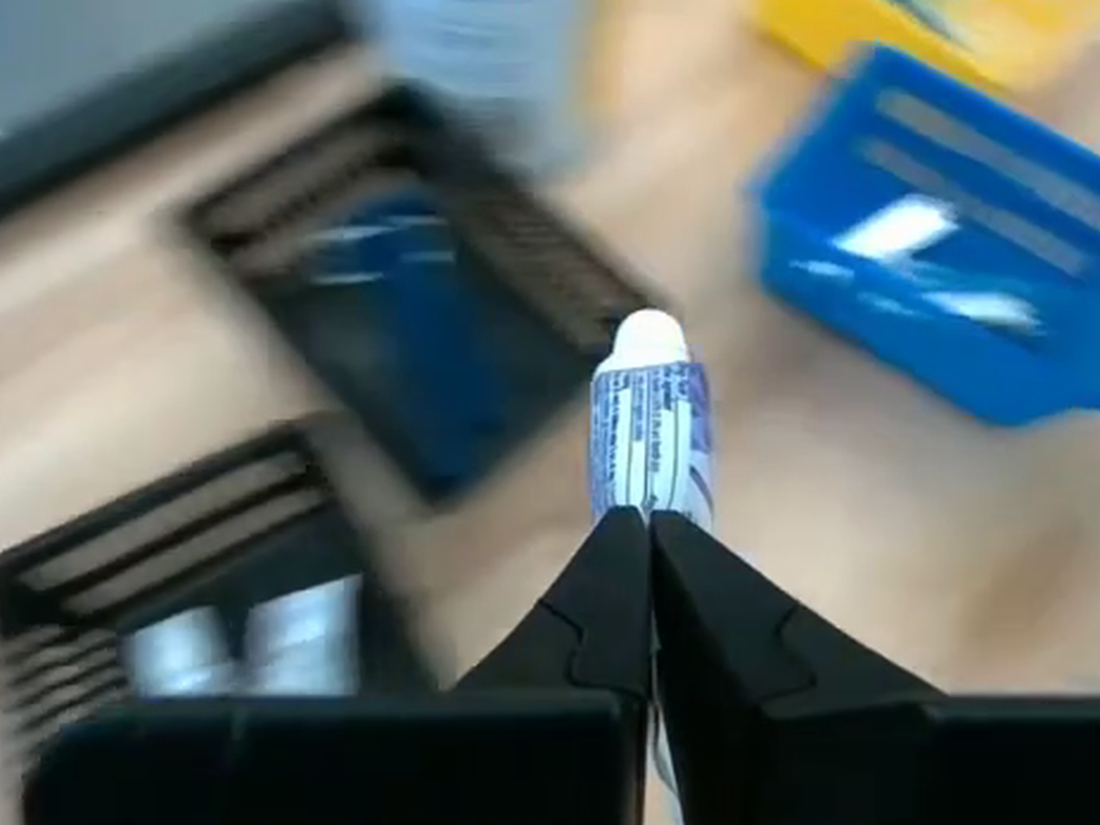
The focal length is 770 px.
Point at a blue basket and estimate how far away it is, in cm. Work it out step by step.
Location: (1075, 233)
Endpoints: (902, 368), (1032, 123)
Size in the image = √((1032 − 902)² + (368 − 123)²) = 277 px
Physical size ≈ 11.7 cm
Depth = focal length × physical size / size in the image = 770 × 11.7 / 277 = 32.5 cm
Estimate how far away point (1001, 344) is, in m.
0.271
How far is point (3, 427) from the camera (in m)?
0.292
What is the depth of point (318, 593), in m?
0.265
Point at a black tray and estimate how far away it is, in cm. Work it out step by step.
Location: (548, 295)
Endpoints: (305, 138), (552, 414)
Size in the image = √((552 − 305)² + (414 − 138)²) = 370 px
Physical size ≈ 14.4 cm
Depth = focal length × physical size / size in the image = 770 × 14.4 / 370 = 30.0 cm
